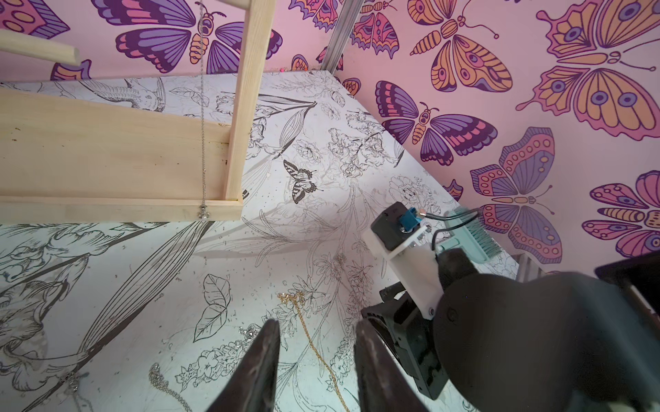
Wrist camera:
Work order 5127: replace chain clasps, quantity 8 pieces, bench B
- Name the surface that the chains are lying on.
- A white surface with a botanical line-art print
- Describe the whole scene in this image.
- A robot arm with a black gripper is over a white surface printed with line drawings of flowers, leaves and a butterfly. A light wooden frame stands at the upper left with a chain hanging down in front of it, and more chains lie on the surface, including a gold-coloured one. Behind them are pink panels covered in purple, orange and pink butterflies.
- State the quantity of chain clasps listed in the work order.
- 8 pieces
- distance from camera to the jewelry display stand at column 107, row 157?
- approximately 301 mm
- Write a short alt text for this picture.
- Robot gripper above a floral-print surface with chain necklaces, a wooden frame and a pink butterfly backdrop.
